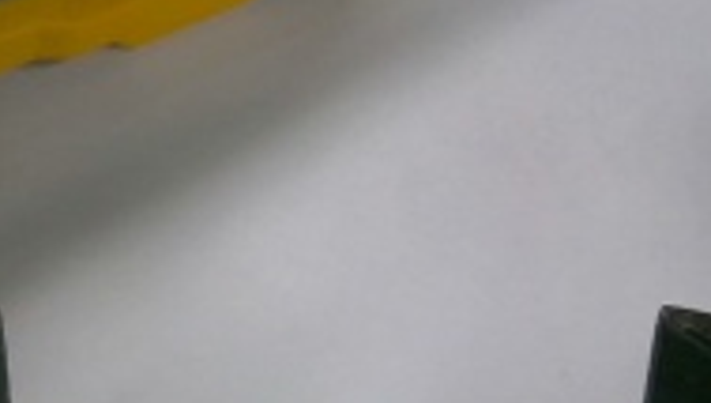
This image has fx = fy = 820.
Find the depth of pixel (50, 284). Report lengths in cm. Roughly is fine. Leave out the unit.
21

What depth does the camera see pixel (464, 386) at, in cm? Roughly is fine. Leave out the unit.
25

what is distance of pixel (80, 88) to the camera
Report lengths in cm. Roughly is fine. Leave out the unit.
24

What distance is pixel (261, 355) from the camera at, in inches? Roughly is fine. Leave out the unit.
9

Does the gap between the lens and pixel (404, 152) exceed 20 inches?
no

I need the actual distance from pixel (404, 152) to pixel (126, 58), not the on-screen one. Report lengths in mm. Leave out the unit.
97

